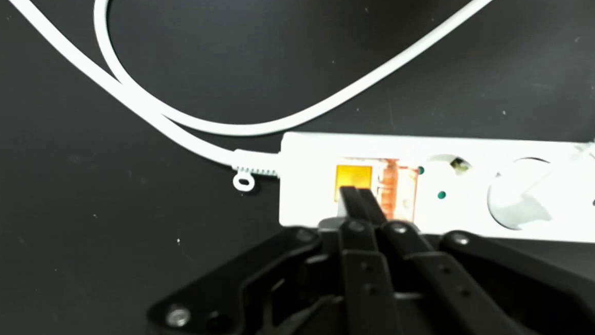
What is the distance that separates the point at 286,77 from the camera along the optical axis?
228 millimetres

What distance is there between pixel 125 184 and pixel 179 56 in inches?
3.56

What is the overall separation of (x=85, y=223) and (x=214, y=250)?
90 mm

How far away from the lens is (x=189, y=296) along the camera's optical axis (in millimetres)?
91

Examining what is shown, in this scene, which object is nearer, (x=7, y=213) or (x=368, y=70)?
(x=368, y=70)

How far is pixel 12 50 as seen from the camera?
0.761 feet

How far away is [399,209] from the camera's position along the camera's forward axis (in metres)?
0.20

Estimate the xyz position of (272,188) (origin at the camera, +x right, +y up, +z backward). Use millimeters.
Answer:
(-16, -14, -240)

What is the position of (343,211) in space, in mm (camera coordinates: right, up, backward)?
(19, -18, -153)

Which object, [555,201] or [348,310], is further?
[555,201]

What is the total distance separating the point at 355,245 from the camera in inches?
4.66

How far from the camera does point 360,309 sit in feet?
0.26

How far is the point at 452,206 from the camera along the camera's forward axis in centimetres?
20.0

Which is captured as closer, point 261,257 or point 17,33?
point 261,257

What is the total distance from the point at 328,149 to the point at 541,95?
0.13m

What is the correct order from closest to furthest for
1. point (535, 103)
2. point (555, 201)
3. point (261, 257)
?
point (261, 257) < point (555, 201) < point (535, 103)

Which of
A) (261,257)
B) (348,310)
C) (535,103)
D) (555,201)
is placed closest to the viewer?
(348,310)

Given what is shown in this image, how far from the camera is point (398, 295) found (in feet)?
0.32

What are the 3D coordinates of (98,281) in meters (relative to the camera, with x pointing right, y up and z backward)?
(-0.139, -0.079, -0.258)

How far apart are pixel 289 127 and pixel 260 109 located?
21 millimetres

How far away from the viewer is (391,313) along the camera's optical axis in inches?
3.12

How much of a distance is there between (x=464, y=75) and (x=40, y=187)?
0.918 feet

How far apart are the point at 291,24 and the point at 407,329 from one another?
0.611 feet
